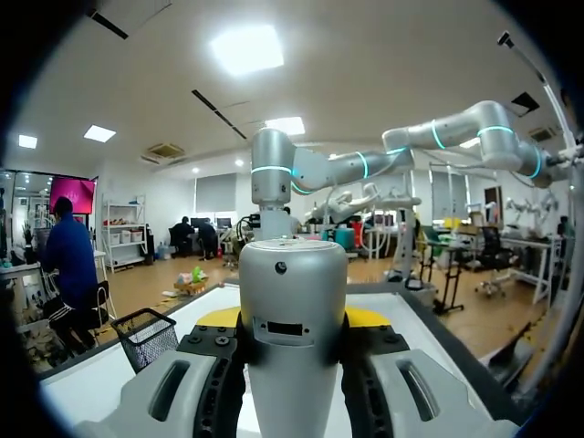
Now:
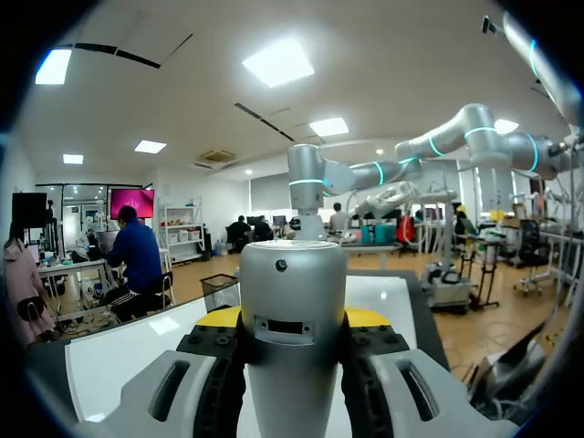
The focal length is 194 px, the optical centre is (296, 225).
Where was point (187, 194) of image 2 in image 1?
[132, 191]
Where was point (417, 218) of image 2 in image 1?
[367, 224]
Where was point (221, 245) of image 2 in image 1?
[164, 248]
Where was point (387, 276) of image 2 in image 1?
[374, 291]
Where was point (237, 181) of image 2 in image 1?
[183, 179]
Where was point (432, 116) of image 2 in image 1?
[395, 124]
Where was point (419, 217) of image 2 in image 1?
[369, 223]
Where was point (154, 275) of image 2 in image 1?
[87, 285]
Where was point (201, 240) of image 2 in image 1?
[143, 242]
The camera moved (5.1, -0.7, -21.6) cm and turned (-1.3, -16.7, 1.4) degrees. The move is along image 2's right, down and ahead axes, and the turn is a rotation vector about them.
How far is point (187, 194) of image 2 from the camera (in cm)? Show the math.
In image 1: (132, 191)
Lens distortion: too large to triangulate
Estimated depth ~ 463.3 cm
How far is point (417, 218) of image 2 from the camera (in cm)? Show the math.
In image 1: (367, 224)
Lens distortion: too large to triangulate
Estimated depth ~ 403.2 cm
